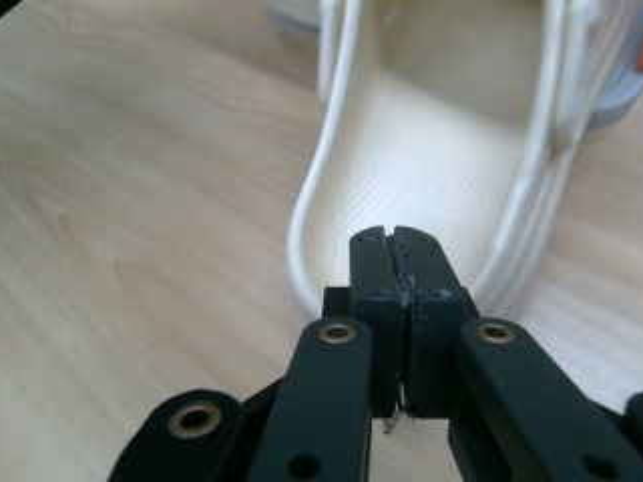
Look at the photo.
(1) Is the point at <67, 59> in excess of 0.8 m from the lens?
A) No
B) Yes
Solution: A
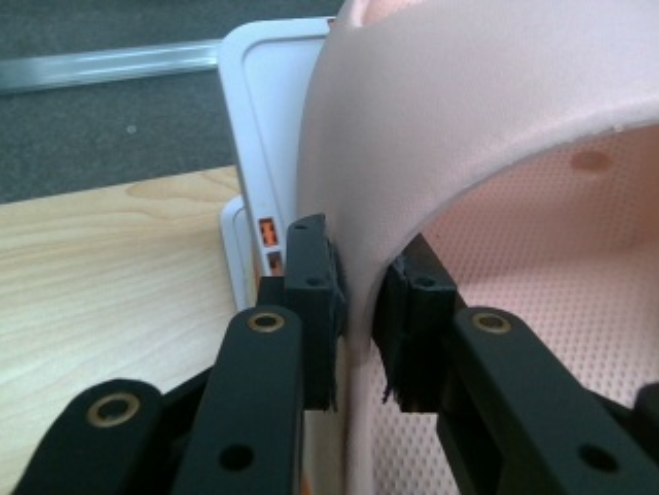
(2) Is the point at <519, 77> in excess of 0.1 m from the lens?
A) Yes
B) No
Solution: B
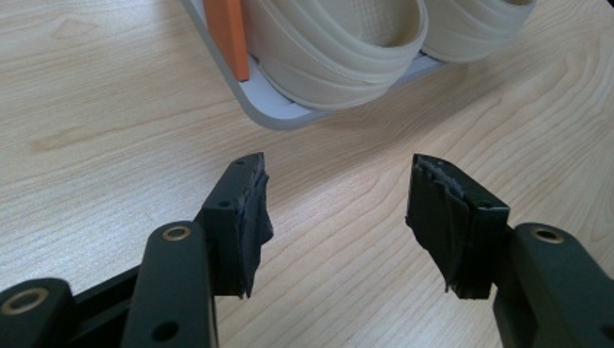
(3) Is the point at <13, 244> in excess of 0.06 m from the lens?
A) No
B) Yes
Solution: B
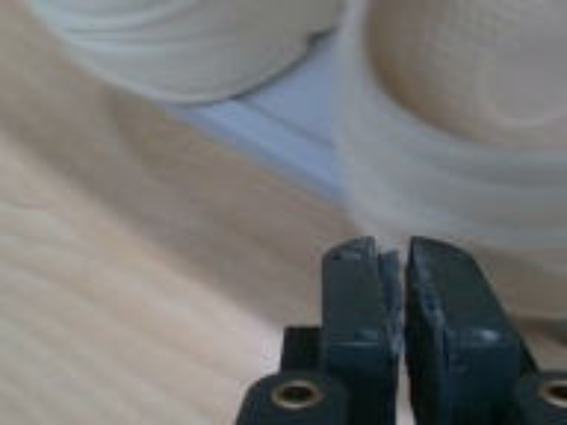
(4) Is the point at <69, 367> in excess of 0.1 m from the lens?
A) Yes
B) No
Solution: A
